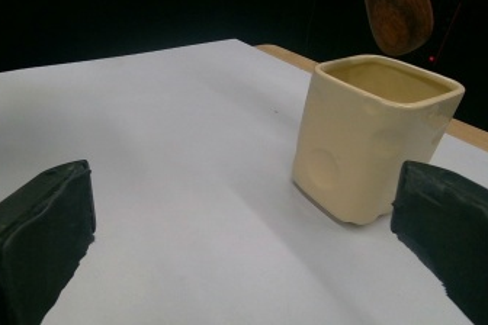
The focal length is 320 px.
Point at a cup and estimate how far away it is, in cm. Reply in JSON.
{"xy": [375, 138], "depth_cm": 20.1}
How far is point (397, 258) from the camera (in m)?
0.227
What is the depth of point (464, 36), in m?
1.544
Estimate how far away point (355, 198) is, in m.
0.229
